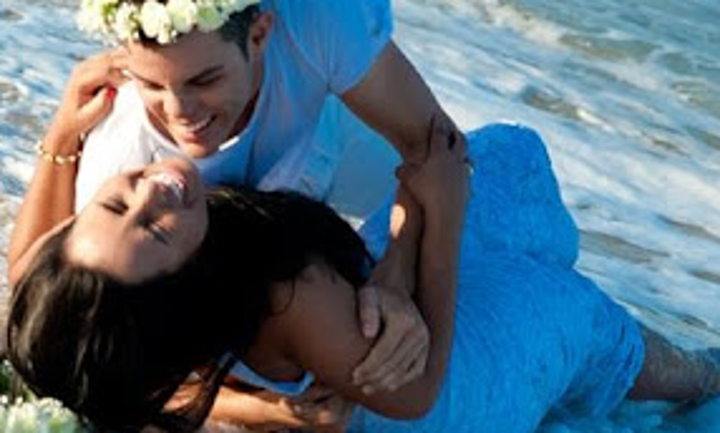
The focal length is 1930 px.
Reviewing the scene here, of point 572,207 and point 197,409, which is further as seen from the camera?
point 572,207

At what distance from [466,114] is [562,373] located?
10.1ft

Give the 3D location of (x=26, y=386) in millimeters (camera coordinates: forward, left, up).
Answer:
(4154, 720, -367)

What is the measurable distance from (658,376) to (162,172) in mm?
1863

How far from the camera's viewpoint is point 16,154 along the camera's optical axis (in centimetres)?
602

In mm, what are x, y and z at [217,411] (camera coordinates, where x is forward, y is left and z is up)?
(4564, 337, -462)

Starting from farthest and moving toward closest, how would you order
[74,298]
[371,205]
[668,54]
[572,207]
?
[668,54] → [572,207] → [371,205] → [74,298]

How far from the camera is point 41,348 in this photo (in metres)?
3.97

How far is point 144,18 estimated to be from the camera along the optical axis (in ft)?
13.7

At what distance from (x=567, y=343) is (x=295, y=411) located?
0.85m

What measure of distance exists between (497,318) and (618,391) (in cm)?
57

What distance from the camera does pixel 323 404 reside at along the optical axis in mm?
4439

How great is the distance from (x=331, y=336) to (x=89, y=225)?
2.03 ft

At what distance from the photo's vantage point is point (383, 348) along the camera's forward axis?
425 centimetres

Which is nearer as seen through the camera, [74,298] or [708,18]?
[74,298]

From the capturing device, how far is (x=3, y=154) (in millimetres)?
5972

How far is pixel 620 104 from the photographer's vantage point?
8.77 metres

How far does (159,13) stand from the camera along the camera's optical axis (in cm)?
416

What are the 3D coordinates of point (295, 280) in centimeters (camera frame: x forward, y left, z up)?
(419, 14, -14)

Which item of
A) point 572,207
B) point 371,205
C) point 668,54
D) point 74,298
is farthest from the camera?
point 668,54

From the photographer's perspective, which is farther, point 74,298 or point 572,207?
point 572,207

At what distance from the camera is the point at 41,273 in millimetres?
3921

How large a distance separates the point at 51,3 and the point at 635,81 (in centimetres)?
297
